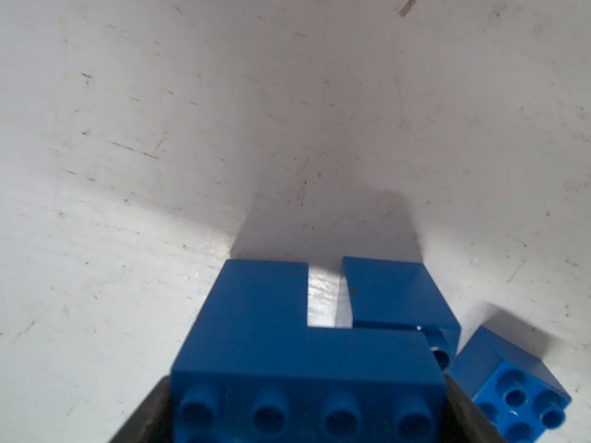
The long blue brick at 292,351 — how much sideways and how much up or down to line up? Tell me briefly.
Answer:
Roughly 0.3 cm to the left and 1.6 cm up.
